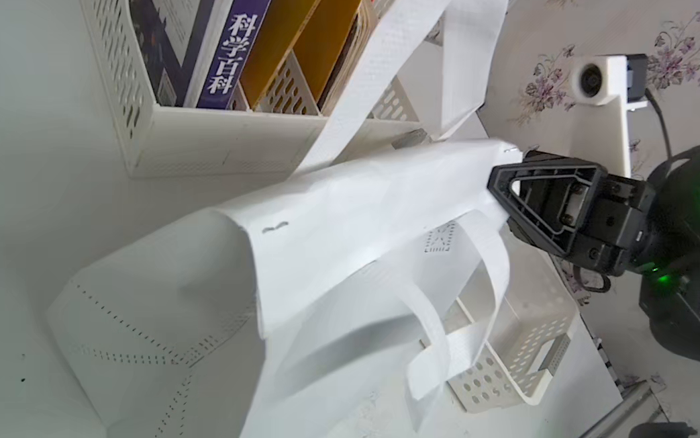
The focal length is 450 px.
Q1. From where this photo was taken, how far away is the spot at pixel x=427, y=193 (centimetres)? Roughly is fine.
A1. 23 cm from the camera.

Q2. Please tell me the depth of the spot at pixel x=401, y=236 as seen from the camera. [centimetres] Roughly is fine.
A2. 22 cm from the camera.

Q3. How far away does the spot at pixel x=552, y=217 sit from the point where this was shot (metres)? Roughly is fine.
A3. That's 0.31 m.

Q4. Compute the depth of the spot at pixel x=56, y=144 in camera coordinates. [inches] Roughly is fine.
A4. 16 in from the camera.

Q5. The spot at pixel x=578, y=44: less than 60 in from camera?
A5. yes

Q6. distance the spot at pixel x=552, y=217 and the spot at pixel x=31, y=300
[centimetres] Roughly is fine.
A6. They're about 37 cm apart.

